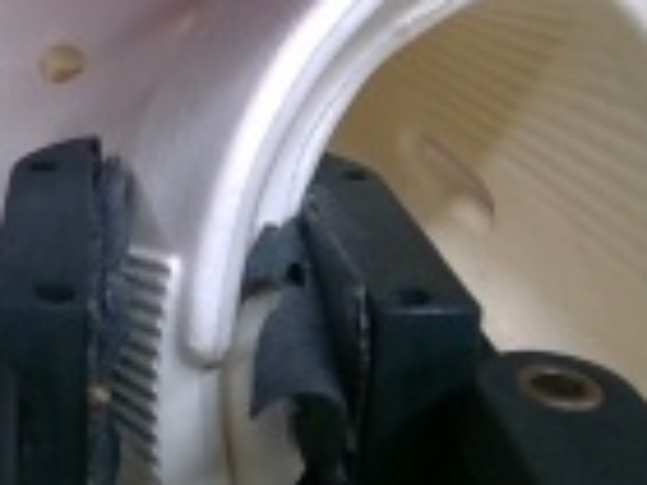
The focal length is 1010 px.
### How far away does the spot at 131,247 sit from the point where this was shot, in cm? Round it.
9cm

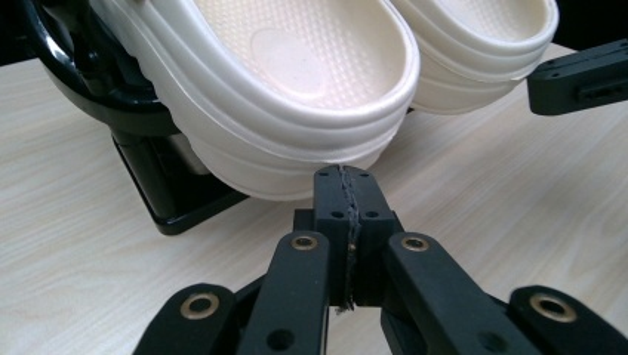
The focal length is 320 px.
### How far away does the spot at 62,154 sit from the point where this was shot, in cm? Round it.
28cm

